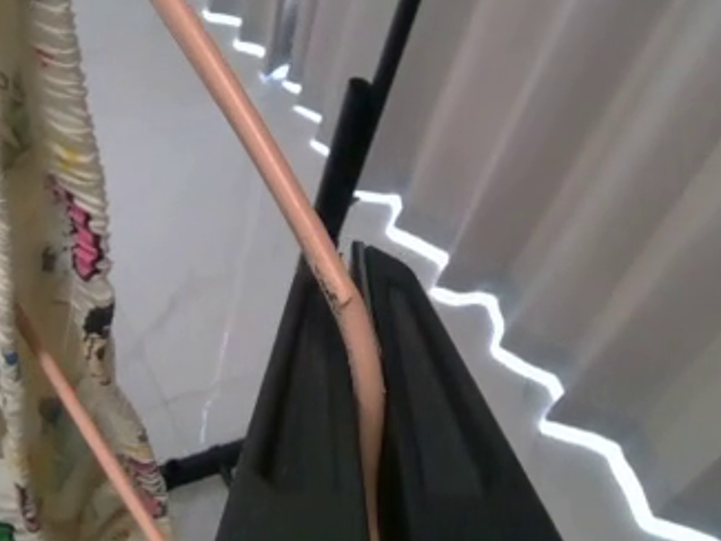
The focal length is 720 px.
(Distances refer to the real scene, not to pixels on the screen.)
Please estimate how far point (549, 233) lies from point (444, 149). Answer in a sentence. They're about 1.0 feet apart.
how far away is point (566, 249) from the camera in this shot
Tell me briefly. Roughly 4.5 feet from the viewpoint.
From the camera, how far is point (549, 233)? Answer in a sentence. Its depth is about 4.8 feet.
How far is point (178, 477) from where the picture was taken? Tell me briefly. Estimated at 3.8 feet.
I'd like to know the distance between point (178, 477) and point (566, 249). Tell me briefly. Around 2.7 feet, point to point.
Which one is more distant from the lens: point (546, 65) or point (280, 3)? Tell me briefly. Point (280, 3).
Which of point (444, 149) and point (211, 491) is the camera farther from? Answer in a sentence. Point (444, 149) is the farther one.
